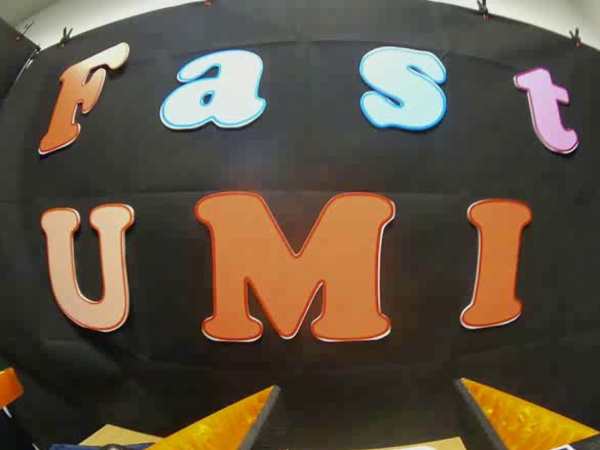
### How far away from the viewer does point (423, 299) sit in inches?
23.6 in

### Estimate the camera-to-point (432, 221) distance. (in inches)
24.1 in

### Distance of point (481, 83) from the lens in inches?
26.5 in

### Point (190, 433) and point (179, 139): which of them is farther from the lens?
point (179, 139)

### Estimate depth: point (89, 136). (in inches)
23.3 in

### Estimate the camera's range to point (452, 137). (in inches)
25.2 in

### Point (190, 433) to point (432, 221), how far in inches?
23.9 in

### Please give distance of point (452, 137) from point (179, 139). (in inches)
22.4 in

